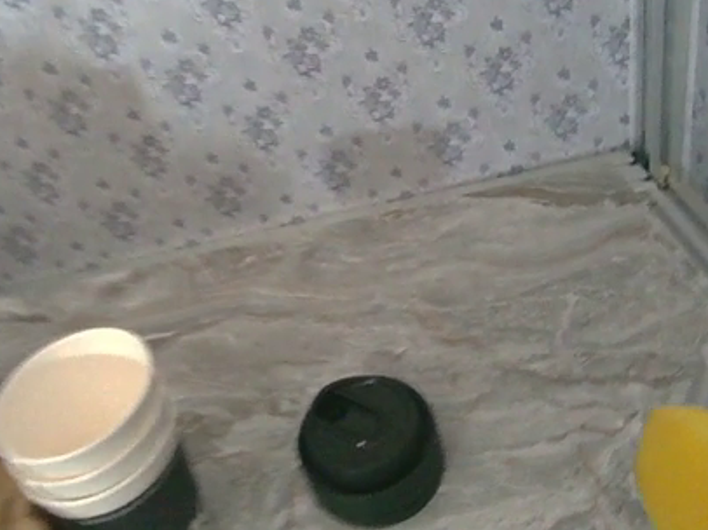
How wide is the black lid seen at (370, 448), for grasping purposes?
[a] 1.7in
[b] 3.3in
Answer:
[b]
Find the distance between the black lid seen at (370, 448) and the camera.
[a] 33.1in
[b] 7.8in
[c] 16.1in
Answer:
[c]
